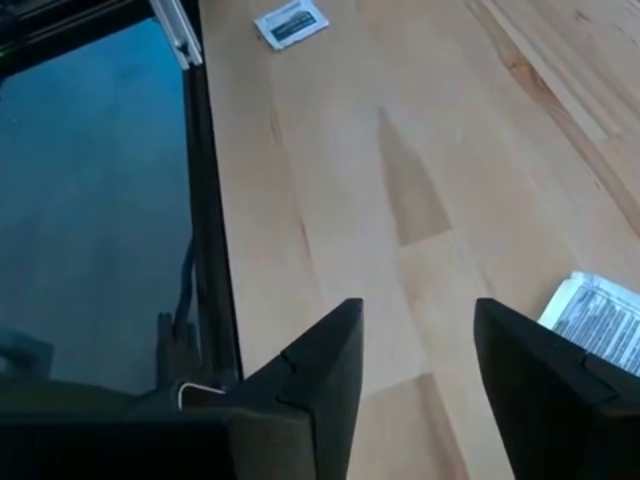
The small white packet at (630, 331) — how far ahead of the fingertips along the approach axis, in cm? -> 7.2 cm
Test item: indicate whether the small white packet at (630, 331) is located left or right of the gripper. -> right
